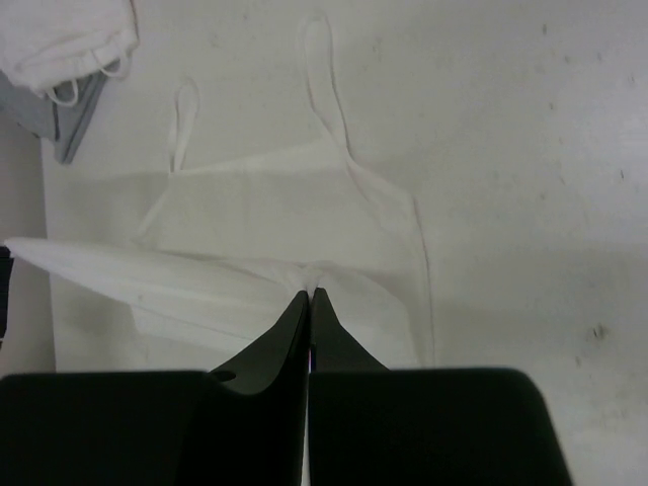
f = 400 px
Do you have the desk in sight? yes
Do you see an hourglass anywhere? no
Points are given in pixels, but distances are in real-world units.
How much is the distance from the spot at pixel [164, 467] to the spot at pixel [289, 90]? ~12.3 inches
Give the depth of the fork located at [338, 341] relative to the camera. I can't tell, because I don't see any fork.
